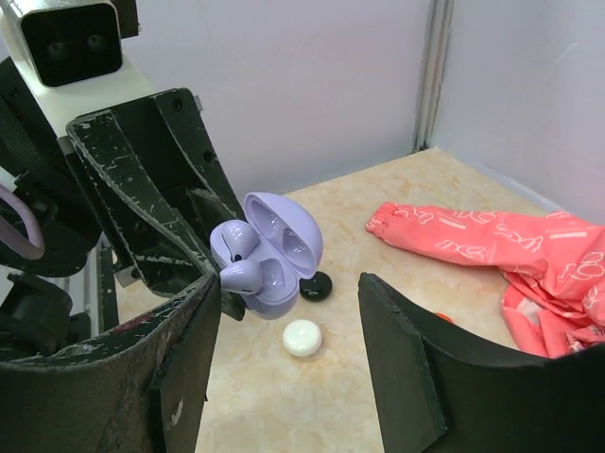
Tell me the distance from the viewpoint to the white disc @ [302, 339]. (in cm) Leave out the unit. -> 45.1
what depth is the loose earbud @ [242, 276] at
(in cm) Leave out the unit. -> 14.7
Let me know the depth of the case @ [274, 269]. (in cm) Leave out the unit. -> 15.7
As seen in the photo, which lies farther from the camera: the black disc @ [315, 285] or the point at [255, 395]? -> black disc @ [315, 285]
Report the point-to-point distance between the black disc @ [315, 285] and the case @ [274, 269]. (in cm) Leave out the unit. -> 36.9
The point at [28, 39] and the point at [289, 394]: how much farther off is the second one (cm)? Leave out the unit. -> 26.2
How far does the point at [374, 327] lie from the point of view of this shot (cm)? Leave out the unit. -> 12.1
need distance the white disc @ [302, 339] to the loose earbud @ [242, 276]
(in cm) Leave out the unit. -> 32.6
